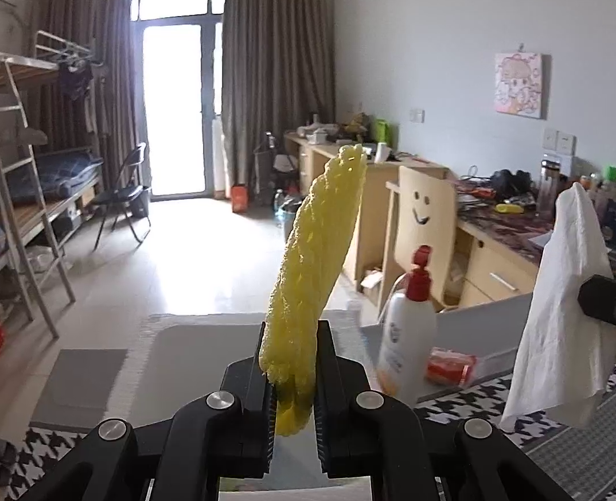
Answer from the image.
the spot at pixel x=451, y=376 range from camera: 0.41 m.
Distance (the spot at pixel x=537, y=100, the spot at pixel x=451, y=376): 1.38 m.
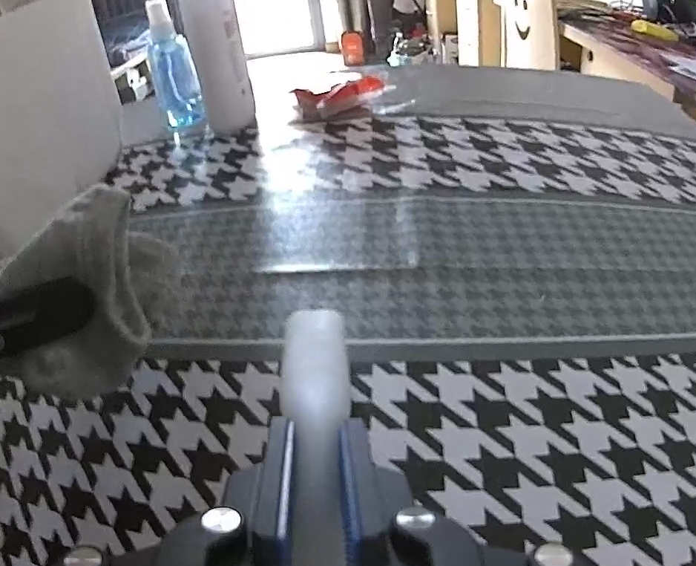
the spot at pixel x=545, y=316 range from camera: 0.18 m.
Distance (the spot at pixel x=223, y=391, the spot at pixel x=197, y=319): 0.04 m.
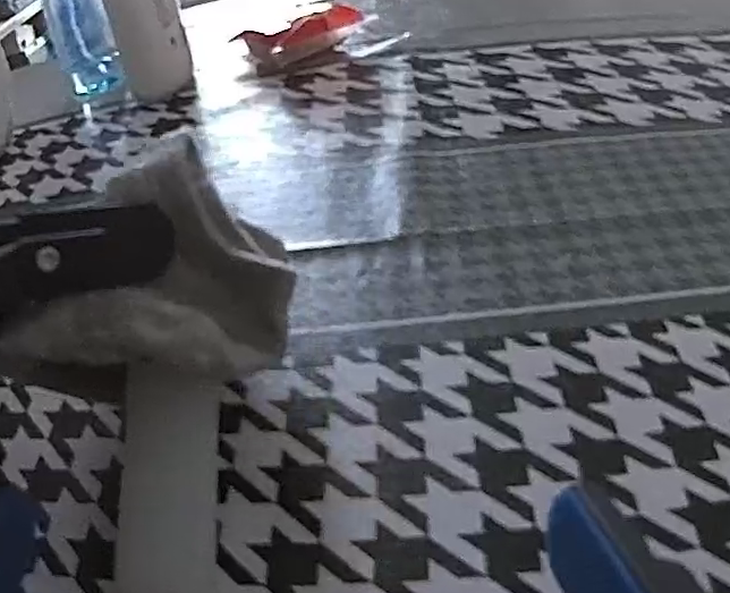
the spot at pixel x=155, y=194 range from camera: 0.16 m.
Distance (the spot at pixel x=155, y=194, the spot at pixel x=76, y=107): 0.31 m.
